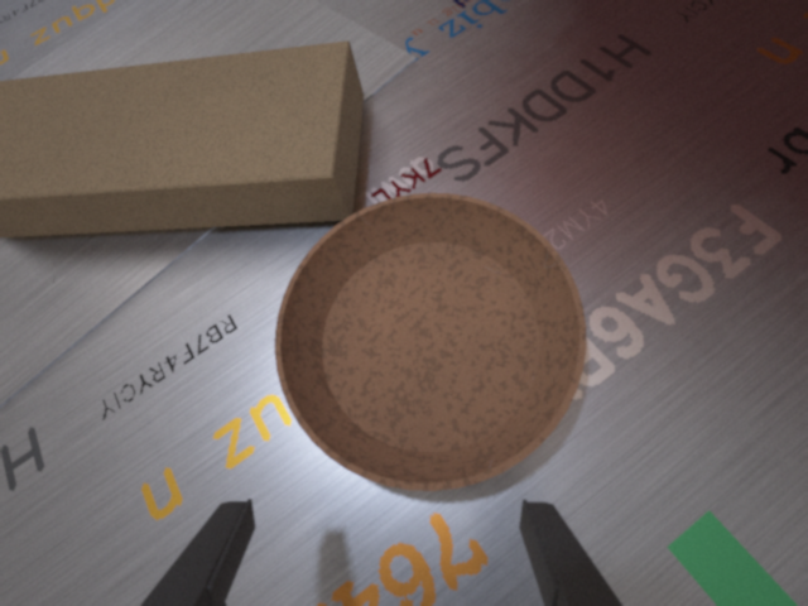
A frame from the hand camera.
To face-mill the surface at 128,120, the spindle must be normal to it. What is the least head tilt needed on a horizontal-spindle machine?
90°.
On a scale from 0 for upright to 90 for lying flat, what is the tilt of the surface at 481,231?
28°.
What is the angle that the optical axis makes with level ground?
67°.
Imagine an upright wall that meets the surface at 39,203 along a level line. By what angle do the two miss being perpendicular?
89°.
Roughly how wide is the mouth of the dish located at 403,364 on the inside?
4 inches.
